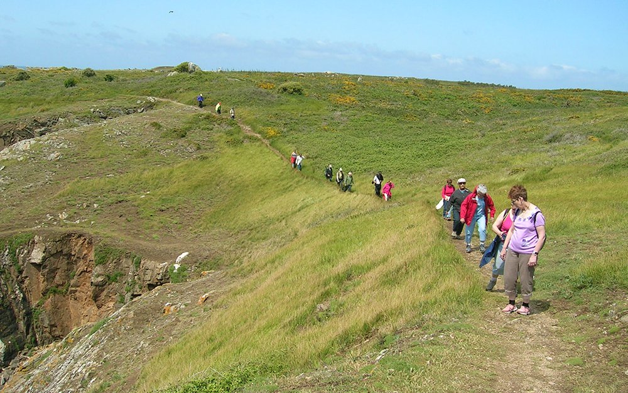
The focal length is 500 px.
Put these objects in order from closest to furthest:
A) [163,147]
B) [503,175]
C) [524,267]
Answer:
1. [524,267]
2. [503,175]
3. [163,147]

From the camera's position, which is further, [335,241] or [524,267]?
[335,241]

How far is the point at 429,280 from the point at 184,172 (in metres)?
32.5

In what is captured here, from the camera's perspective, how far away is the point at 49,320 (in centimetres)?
2886

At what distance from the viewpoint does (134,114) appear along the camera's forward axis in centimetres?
5741

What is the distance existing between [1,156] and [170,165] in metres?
15.3

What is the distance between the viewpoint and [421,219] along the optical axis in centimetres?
1912

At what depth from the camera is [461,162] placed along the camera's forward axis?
38.2 metres

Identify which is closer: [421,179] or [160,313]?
[160,313]

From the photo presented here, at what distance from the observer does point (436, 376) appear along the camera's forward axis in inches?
292

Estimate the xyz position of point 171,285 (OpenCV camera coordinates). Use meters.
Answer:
(-6.31, 3.94, 21.95)

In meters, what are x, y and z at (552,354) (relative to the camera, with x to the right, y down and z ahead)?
(3.85, 2.56, 8.02)

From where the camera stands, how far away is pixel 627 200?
60.0 feet

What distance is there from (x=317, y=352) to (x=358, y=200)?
1987 cm

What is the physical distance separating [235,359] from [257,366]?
4.77 feet

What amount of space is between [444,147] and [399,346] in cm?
3812

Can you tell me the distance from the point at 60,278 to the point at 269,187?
14913mm

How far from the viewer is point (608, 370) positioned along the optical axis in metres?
7.21

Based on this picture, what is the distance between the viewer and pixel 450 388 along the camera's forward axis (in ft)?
23.0

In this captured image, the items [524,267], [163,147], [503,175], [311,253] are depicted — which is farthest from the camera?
[163,147]

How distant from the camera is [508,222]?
425 inches

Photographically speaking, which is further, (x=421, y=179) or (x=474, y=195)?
(x=421, y=179)

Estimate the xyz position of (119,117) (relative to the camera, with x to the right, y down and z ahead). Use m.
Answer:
(-21.57, -8.75, 54.94)
